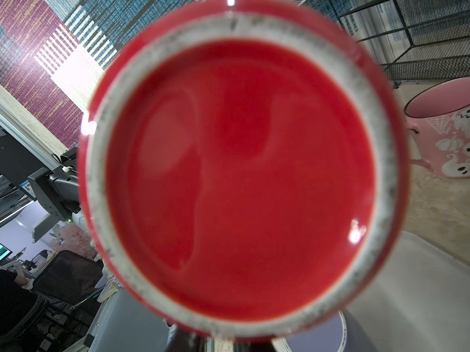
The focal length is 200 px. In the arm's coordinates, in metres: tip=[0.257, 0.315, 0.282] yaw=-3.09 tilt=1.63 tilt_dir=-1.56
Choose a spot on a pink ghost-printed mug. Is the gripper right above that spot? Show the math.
Pink ghost-printed mug: pixel (454, 118)
Where the gripper would land: below the picture
Offset right in the picture ≈ 0.277 m
Offset up in the picture ≈ 0.196 m
Picture right, in the arm's axes = (cos(yaw), sin(yaw)) = (cos(-3.09), sin(-3.09)) = (-0.999, -0.052)
Picture up, in the arm's axes = (-sin(yaw), cos(yaw)) = (0.052, -0.999)
Move = offset right × picture right + offset up × picture up = 0.277 × (-0.999, -0.052) + 0.196 × (0.052, -0.999) = (-0.267, -0.210) m
Target = tip + move = (0.257, 0.315) + (-0.267, -0.210) = (-0.010, 0.105) m
Distance to move = √((-0.267)² + (-0.210)²) = 0.340 m
Lined up (within 0.02 m)? 0.340 ≥ 0.02, so no
